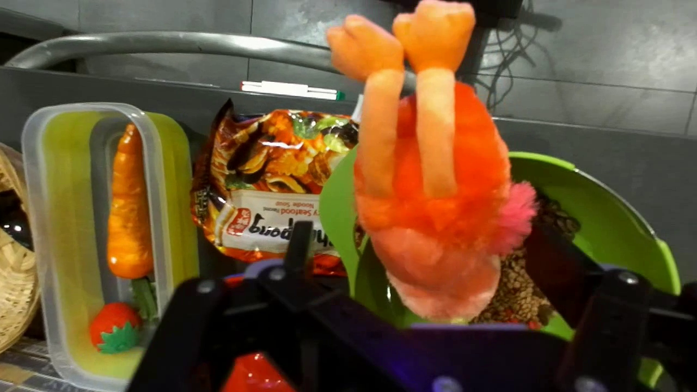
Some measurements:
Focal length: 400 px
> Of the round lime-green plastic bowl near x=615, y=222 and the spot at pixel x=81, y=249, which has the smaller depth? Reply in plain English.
The round lime-green plastic bowl near x=615, y=222 is in front.
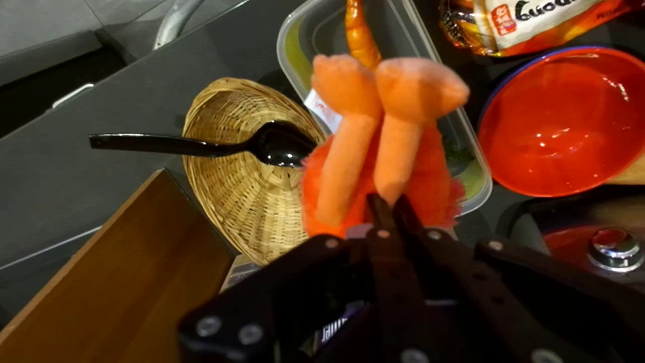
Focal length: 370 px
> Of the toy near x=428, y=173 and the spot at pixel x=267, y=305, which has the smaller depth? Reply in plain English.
The spot at pixel x=267, y=305 is in front.
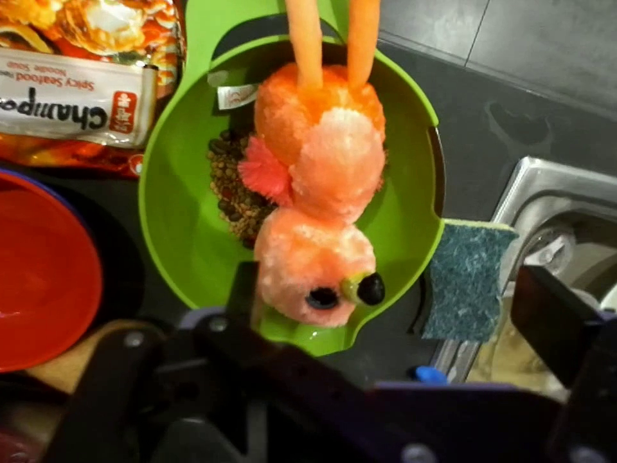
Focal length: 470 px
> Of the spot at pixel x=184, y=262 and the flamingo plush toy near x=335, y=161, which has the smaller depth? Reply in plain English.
The flamingo plush toy near x=335, y=161 is in front.
